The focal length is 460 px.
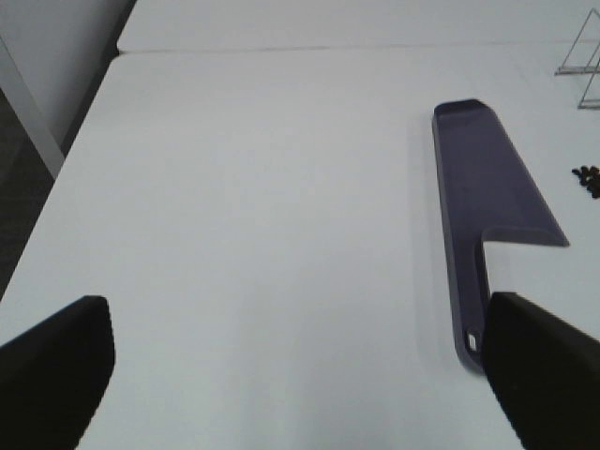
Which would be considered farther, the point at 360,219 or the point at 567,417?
the point at 360,219

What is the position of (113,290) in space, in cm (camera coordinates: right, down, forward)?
(-16.4, 7.6, 41.4)

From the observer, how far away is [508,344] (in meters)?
0.109

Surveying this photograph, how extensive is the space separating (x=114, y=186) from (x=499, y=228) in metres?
0.391

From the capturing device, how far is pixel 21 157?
1444mm

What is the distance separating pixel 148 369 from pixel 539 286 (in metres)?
0.335

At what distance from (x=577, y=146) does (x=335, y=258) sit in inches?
12.17

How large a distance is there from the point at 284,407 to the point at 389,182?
0.805 feet

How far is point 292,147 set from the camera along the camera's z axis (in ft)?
1.710

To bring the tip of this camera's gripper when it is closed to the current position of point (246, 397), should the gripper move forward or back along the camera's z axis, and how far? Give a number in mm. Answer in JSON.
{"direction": "forward", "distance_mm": 234}

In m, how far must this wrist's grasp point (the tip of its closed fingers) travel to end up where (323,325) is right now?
0.277

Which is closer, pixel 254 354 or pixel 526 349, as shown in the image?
pixel 526 349

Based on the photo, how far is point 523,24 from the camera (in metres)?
0.672

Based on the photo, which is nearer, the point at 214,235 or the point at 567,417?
the point at 567,417

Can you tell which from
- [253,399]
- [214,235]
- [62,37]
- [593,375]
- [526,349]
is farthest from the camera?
[62,37]

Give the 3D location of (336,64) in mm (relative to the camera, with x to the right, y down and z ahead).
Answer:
(50, -187, 618)

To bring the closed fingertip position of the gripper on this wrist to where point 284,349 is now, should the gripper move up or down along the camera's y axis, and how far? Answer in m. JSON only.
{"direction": "down", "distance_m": 0.086}

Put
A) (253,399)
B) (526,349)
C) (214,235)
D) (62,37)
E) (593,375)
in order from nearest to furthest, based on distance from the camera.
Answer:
(593,375) → (526,349) → (253,399) → (214,235) → (62,37)

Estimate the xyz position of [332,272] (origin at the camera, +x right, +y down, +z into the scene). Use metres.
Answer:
(0.031, 0.061, 0.419)

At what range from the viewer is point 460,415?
34.4 centimetres

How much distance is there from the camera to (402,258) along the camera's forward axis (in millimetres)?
426

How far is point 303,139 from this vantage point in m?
0.530

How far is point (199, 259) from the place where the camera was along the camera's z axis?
43.1cm

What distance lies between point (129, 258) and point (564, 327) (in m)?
0.398

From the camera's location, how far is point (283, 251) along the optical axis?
17.07 inches

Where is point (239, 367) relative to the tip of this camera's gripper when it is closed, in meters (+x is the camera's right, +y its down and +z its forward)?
(-0.046, 0.098, 0.247)

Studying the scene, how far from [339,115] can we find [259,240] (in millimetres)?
199
